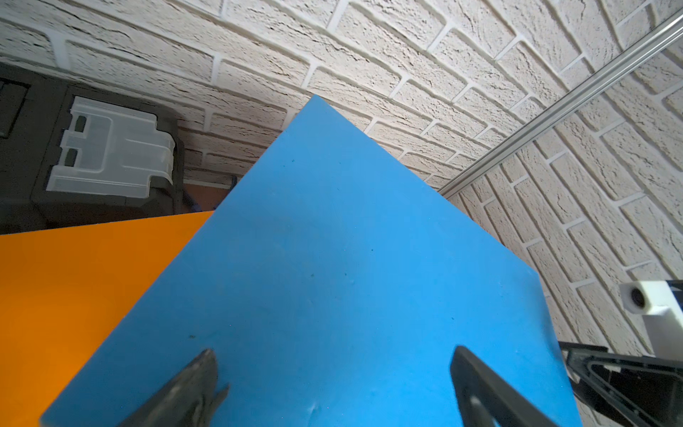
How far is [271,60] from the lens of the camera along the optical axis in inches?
14.41

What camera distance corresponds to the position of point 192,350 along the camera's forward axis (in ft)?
0.302

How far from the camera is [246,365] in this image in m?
0.099

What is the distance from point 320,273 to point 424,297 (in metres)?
0.089

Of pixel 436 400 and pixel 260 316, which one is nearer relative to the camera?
pixel 260 316

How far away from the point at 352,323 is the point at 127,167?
1.017ft

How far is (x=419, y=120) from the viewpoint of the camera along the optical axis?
1.750 ft

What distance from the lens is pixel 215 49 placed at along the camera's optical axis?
1.111 ft

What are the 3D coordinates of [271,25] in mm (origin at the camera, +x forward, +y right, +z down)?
(329, -90, -248)

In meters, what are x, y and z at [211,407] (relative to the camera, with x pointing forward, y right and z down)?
(0.084, -0.044, 0.062)

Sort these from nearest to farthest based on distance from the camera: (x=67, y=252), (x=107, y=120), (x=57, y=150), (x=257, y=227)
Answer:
(x=257, y=227), (x=67, y=252), (x=57, y=150), (x=107, y=120)

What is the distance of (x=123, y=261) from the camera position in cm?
19.5

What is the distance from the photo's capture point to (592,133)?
540 millimetres

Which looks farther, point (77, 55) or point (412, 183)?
point (77, 55)

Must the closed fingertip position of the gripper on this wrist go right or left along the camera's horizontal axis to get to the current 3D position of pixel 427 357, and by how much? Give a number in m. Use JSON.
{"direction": "right", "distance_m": 0.058}

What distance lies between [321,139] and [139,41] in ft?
1.016

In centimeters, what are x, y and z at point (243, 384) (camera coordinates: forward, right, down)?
(9.6, -3.7, 6.2)

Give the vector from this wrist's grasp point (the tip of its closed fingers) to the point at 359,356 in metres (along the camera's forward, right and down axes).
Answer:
(0.034, 0.012, 0.020)

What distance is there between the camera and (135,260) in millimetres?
200

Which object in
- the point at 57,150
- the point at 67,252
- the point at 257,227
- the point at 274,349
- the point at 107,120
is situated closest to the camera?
the point at 274,349

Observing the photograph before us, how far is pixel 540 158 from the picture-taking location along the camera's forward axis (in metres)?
0.617

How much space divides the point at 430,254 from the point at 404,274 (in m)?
0.040

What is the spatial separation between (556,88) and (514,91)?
11.0 cm

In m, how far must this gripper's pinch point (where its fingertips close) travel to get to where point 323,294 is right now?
0.042

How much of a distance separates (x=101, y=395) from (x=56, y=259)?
0.550ft

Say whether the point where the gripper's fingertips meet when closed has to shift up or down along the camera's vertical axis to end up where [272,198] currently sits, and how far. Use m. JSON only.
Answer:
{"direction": "up", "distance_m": 0.062}
